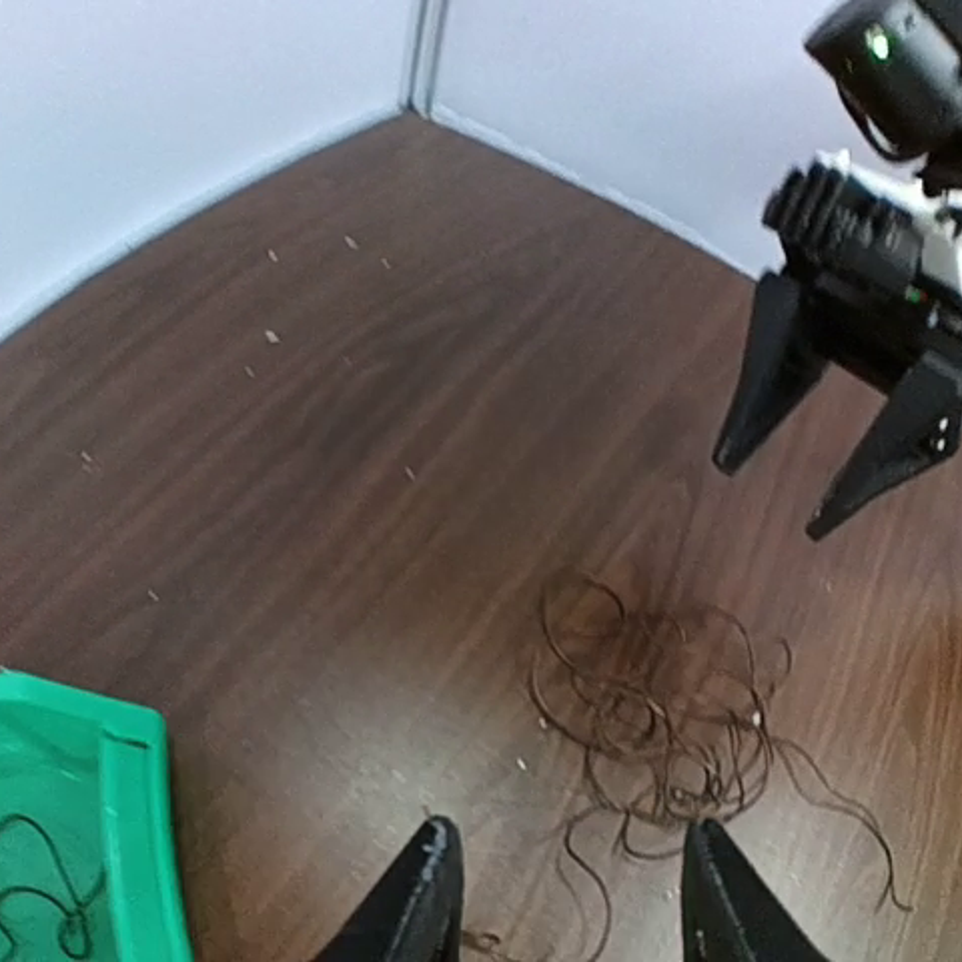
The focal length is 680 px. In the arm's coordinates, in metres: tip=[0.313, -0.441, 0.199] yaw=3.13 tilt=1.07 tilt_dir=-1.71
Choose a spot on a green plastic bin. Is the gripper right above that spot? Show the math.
Green plastic bin: pixel (7, 746)
Where the gripper would land: (466, 898)
Error right in the picture ≈ -0.197 m
Error up in the picture ≈ 0.024 m
Picture right, in the arm's axes = (cos(yaw), sin(yaw)) = (cos(3.13), sin(3.13)) = (-1.000, 0.012)
Picture up, in the arm's axes = (-sin(yaw), cos(yaw)) = (-0.012, -1.000)
Move = error right × picture right + error up × picture up = -0.197 × (-1.000, 0.012) + 0.024 × (-0.012, -1.000) = (0.197, -0.026) m
Goal = tip + move = (0.313, -0.441) + (0.197, -0.026) = (0.510, -0.467) m
Distance to move = √(0.197² + (-0.026)²) = 0.199 m
Lined up (within 0.02 m)? 0.199 ≥ 0.02, so no
